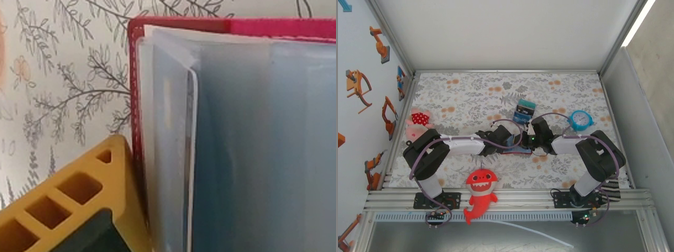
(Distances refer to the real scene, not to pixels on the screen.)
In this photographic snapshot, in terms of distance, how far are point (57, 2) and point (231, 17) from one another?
0.318 feet

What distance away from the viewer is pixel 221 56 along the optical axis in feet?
0.35

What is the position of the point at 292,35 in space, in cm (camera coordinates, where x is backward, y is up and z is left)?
(-9.8, 1.9, -2.5)

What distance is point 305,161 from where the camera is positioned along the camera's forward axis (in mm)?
95

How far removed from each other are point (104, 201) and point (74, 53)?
3.06 inches

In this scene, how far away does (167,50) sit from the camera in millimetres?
121

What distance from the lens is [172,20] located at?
4.96 inches

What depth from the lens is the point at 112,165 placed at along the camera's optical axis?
141mm

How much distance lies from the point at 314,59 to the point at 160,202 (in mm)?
62

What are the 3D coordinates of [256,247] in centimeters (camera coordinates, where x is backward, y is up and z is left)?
(-11.0, -2.8, -2.0)

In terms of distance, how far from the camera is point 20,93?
0.24 m

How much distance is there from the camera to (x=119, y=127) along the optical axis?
169mm

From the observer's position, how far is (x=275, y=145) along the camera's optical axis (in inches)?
3.95

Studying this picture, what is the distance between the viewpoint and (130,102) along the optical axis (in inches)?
6.34

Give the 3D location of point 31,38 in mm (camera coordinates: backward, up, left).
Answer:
(-217, 39, 60)
